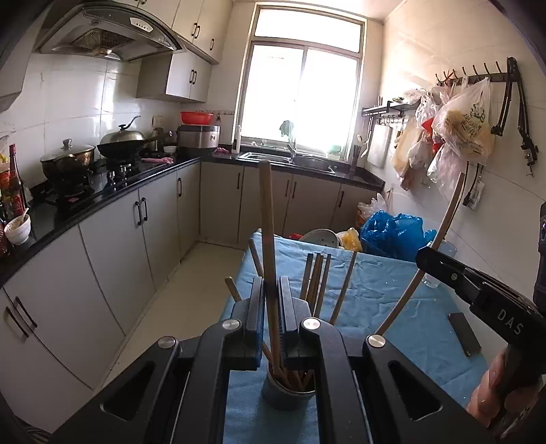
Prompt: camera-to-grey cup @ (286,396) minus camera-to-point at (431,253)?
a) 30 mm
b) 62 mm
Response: b

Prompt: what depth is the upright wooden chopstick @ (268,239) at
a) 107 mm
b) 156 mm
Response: a

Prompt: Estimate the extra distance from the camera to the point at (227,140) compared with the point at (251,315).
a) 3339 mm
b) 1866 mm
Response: b

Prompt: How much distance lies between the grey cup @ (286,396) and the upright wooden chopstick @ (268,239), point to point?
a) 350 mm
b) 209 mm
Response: b

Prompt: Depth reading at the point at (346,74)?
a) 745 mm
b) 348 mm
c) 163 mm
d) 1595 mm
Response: d

